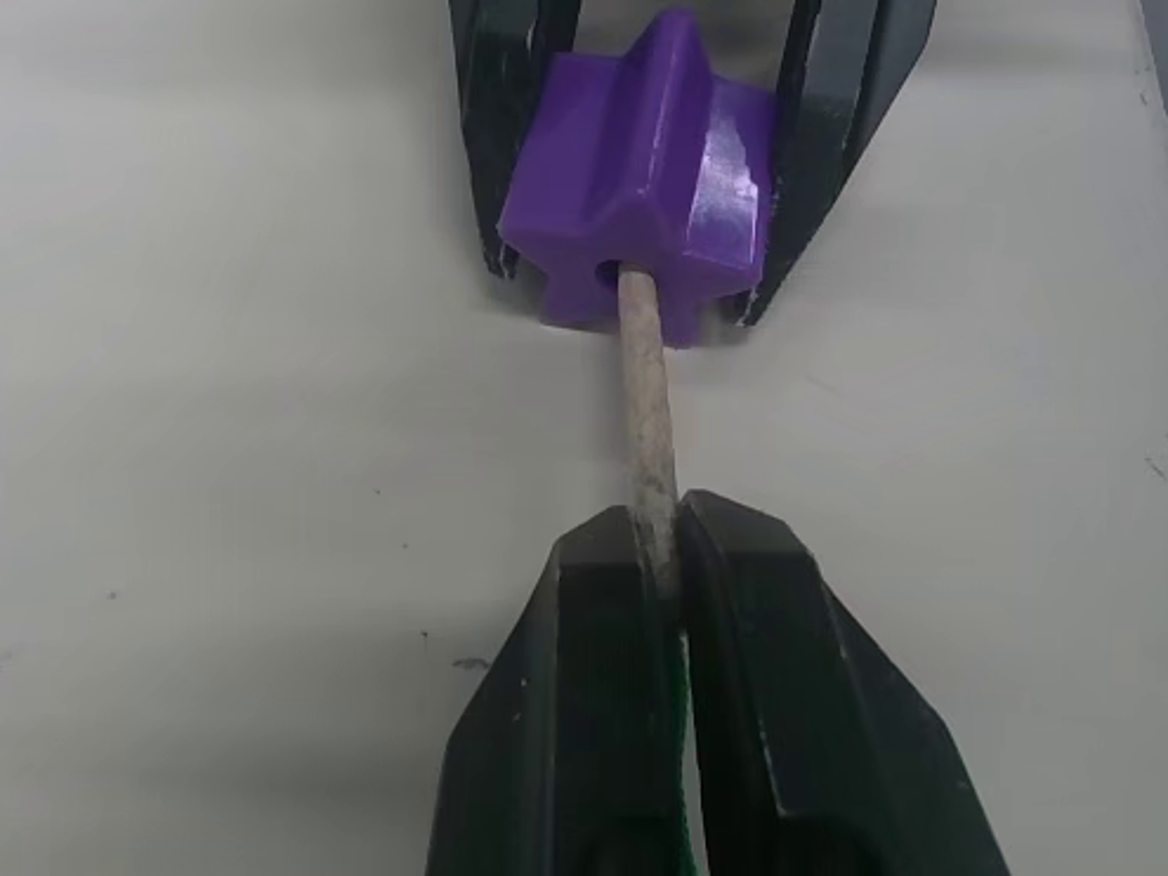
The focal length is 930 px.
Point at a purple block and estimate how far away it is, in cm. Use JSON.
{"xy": [638, 180], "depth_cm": 10.7}
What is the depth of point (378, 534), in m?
0.119
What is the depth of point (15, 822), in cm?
10.7
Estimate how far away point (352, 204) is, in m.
0.137
